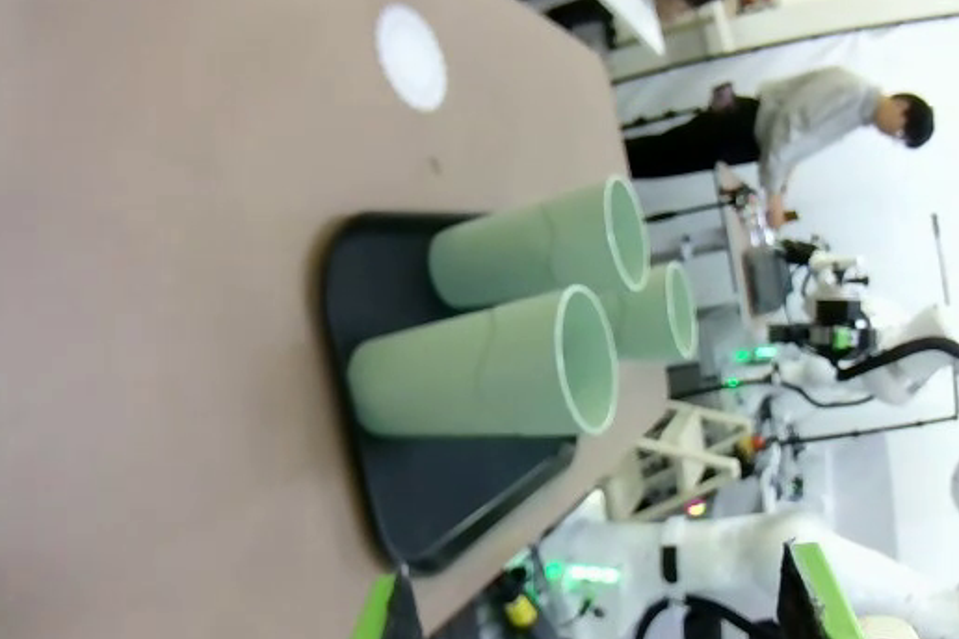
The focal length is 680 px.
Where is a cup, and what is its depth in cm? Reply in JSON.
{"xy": [519, 368], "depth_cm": 36.4}
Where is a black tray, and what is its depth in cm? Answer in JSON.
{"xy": [437, 491], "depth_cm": 50.4}
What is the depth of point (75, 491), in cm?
25.1
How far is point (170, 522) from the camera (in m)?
0.30
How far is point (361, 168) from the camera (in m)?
0.48
